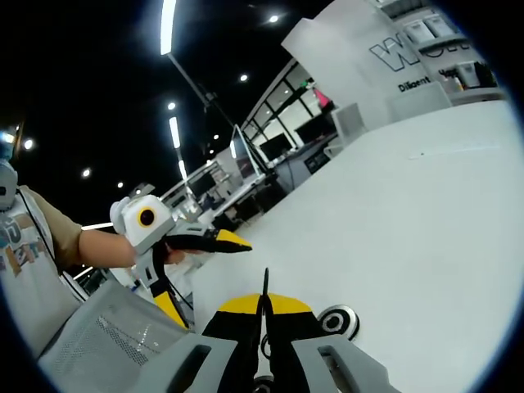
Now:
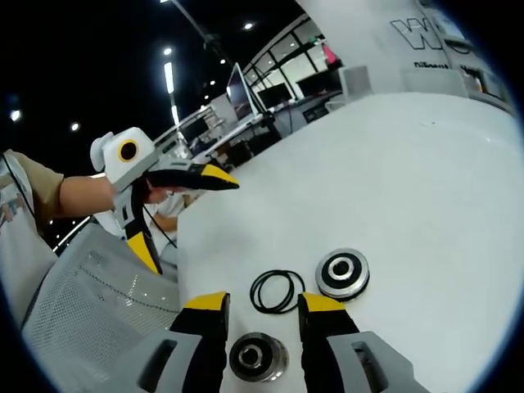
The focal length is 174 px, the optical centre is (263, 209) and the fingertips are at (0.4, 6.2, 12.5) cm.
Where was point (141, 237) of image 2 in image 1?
[167, 297]
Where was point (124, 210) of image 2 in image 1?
[147, 271]
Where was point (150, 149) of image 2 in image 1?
[166, 216]
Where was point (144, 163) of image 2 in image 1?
[162, 228]
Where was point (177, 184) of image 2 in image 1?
[194, 248]
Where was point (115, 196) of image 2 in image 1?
[136, 257]
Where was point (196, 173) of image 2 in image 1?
[212, 239]
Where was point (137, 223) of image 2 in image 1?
[162, 283]
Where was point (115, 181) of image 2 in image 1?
[136, 244]
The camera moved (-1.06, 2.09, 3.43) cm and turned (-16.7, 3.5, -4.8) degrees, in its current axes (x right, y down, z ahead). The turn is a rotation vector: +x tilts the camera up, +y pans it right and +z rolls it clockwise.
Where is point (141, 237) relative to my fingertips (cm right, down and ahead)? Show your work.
In image 1: (167, 297)
Lens distortion: too large to triangulate
Depth by eye ≈ 13.7 cm
Right of the camera ≈ -11.9 cm
Down from the camera ≈ 2.7 cm
From the fingertips = (right, down, depth) − fingertips = (-11.9, 2.7, 13.7) − (0.4, 6.2, 12.5) = (-12.3, -3.5, 1.2) cm
Between the fingers? no
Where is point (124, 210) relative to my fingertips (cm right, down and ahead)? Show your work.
In image 1: (147, 271)
Lens distortion: too large to triangulate
Depth by eye ≈ 15.5 cm
Right of the camera ≈ -16.3 cm
Down from the camera ≈ 0.1 cm
From the fingertips = (right, down, depth) − fingertips = (-16.3, 0.1, 15.5) − (0.4, 6.2, 12.5) = (-16.7, -6.1, 3.0) cm
Between the fingers? no
